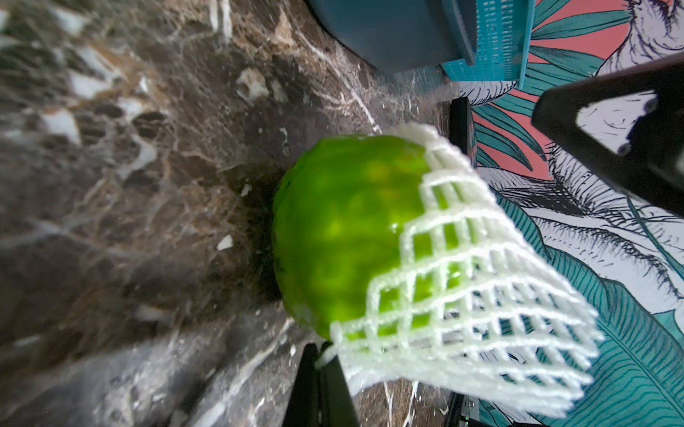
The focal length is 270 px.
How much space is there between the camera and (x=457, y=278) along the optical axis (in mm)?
77

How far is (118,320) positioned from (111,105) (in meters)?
0.051

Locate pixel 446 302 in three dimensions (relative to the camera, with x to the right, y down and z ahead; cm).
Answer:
(2.7, 2.2, 7.6)

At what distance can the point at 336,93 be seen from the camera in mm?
159

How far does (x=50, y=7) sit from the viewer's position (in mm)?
53

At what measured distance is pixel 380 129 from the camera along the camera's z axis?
0.218 m

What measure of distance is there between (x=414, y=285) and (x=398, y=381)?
201mm

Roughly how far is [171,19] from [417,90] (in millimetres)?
288

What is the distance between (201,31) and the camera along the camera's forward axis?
0.084 m

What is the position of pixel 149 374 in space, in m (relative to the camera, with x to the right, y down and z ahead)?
(-0.052, 0.041, 0.071)

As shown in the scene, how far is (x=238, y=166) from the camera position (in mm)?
97

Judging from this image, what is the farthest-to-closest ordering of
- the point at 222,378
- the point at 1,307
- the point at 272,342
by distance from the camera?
the point at 272,342, the point at 222,378, the point at 1,307

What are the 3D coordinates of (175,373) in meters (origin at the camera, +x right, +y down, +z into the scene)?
(-0.049, 0.044, 0.077)

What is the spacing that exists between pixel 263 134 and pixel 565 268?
71.3cm

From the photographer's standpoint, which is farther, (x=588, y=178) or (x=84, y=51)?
(x=588, y=178)

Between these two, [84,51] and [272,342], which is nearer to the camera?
[84,51]

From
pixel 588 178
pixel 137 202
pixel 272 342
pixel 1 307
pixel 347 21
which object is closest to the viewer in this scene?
pixel 1 307

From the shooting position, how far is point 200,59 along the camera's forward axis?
84 millimetres

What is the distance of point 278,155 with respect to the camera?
116mm

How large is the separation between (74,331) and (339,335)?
64mm

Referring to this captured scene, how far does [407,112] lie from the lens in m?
0.280

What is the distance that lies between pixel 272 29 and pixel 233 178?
0.217 ft
